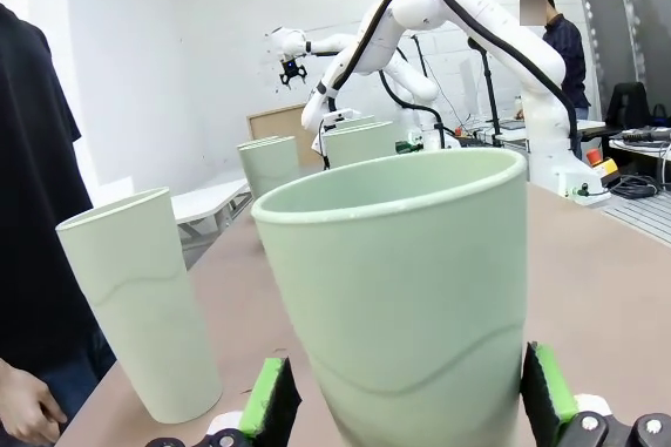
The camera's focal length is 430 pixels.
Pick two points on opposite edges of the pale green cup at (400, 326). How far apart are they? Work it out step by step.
True size ≈ 6.7 cm
Endpoints: (295, 326), (522, 326)
Apparent size = 522 - 295 = 227 px
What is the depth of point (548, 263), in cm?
41.5
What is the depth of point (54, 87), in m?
0.567
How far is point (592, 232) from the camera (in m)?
0.466
